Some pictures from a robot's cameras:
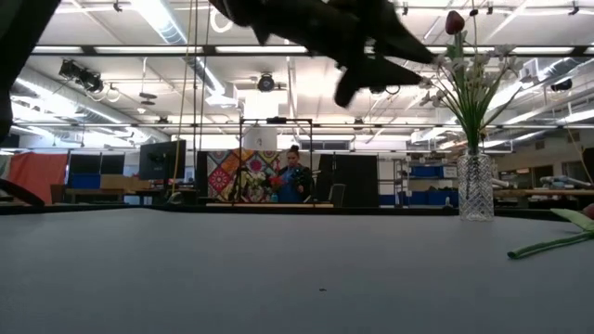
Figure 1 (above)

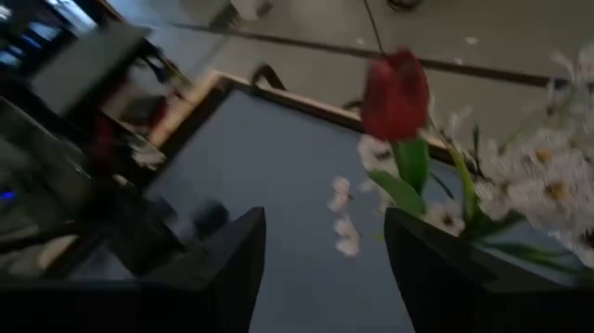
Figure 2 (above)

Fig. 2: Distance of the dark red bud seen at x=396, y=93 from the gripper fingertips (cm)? The separation between the fingertips and the dark red bud seen at x=396, y=93 measures 7.1 cm.
